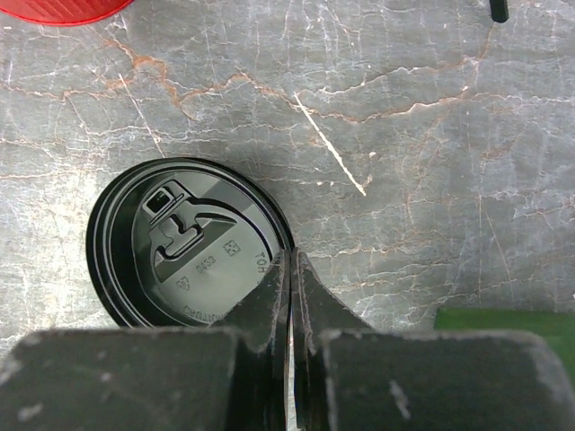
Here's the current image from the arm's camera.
In camera coordinates, pixel column 533, row 145 has a depth of 24 centimeters.
Measured from the camera, pixel column 540, row 93 is 23 centimeters away.
Pixel column 226, row 81 is at a depth of 20 centimeters.
The depth at pixel column 355, row 97 is 21 centimeters.
The image puts pixel column 388, row 78 at a depth of 22 centimeters.
The z-distance from the camera to pixel column 206, row 229 is 18 centimeters.
From where the picture was taken, pixel column 398, row 118 is about 22 centimeters away.
